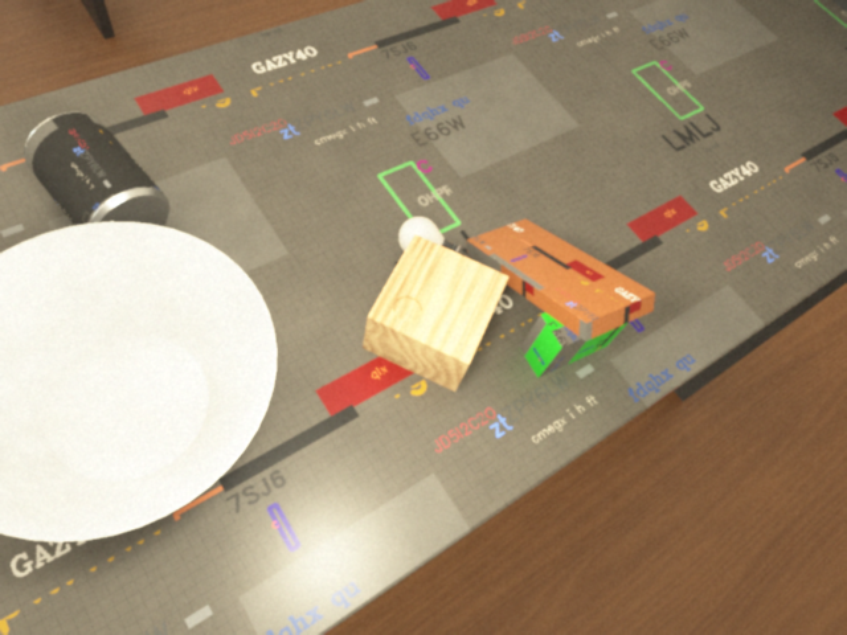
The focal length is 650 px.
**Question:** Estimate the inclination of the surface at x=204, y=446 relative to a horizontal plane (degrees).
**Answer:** 55°

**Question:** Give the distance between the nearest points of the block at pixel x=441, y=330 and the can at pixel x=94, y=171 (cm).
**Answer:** 20.4 centimetres

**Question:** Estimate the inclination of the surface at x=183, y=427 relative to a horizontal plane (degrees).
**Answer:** 0°

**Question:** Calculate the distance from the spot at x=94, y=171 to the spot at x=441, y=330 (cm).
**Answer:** 31.0 centimetres

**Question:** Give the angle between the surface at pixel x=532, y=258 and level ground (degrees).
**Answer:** 31°

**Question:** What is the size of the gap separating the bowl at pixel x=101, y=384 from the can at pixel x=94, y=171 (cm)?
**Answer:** 2.8 centimetres

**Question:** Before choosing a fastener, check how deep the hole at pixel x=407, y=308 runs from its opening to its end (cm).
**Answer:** 0.4 centimetres

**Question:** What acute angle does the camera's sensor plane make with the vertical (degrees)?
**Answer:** 60°

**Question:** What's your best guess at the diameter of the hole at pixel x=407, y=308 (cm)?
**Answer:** 2.4 centimetres

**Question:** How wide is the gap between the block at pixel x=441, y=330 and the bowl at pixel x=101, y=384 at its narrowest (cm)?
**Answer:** 8.0 centimetres

